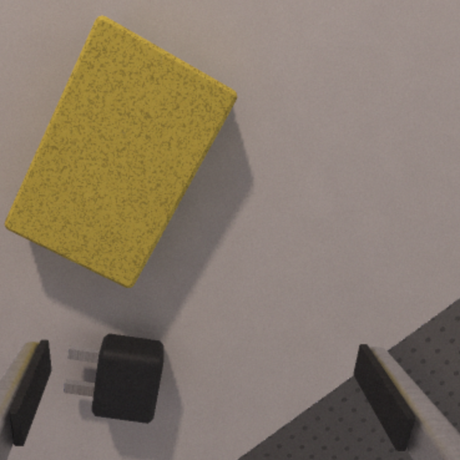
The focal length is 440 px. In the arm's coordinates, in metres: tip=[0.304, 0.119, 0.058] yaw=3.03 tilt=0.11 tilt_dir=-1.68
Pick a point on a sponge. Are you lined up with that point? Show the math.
Sponge: pixel (119, 153)
Where the gripper would land: (186, 229)
Offset right in the image ≈ -0.033 m
Offset up in the image ≈ 0.044 m
Image right, in the arm's axes = (cos(yaw), sin(yaw)) = (cos(3.03), sin(3.03)) = (-0.994, 0.111)
Image up, in the arm's axes = (-sin(yaw), cos(yaw)) = (-0.111, -0.994)
Move = offset right × image right + offset up × image up = -0.033 × (-0.994, 0.111) + 0.044 × (-0.111, -0.994) = (0.028, -0.047) m
New position = tip + move = (0.304, 0.119) + (0.028, -0.047) = (0.332, 0.072) m
Length of the move = √(0.028² + (-0.047)²) = 0.055 m
Lined up (within 0.02 m)? 0.055 ≥ 0.02, so no
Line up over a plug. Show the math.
Plug: pixel (121, 377)
Where the gripper would land: (186, 229)
Offset right in the image ≈ -0.034 m
Offset up in the image ≈ -0.075 m
Image right, in the arm's axes = (cos(yaw), sin(yaw)) = (cos(3.03), sin(3.03)) = (-0.994, 0.111)
Image up, in the arm's axes = (-sin(yaw), cos(yaw)) = (-0.111, -0.994)
Move = offset right × image right + offset up × image up = -0.034 × (-0.994, 0.111) + (-0.075) × (-0.111, -0.994) = (0.042, 0.071) m
New position = tip + move = (0.304, 0.119) + (0.042, 0.071) = (0.346, 0.190) m
Length of the move = √(0.042² + 0.071²) = 0.082 m
Lined up already (within 0.02 m)? 0.082 ≥ 0.02, so no
